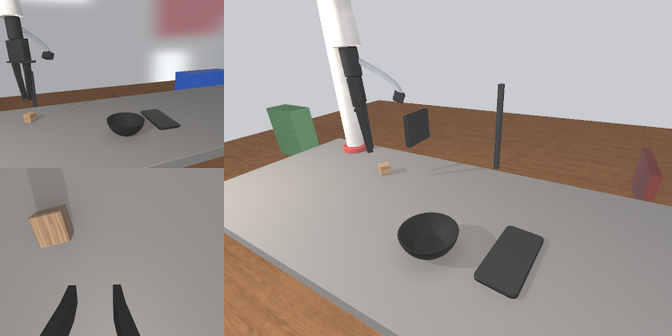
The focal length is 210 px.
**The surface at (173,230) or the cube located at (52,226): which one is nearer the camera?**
cube located at (52,226)

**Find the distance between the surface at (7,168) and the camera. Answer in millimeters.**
202

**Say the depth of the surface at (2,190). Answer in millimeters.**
210

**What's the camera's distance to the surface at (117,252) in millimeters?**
240

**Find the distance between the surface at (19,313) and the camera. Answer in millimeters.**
269

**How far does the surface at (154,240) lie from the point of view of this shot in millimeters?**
236

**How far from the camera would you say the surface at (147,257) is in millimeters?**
244

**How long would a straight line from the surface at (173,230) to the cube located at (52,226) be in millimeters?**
127

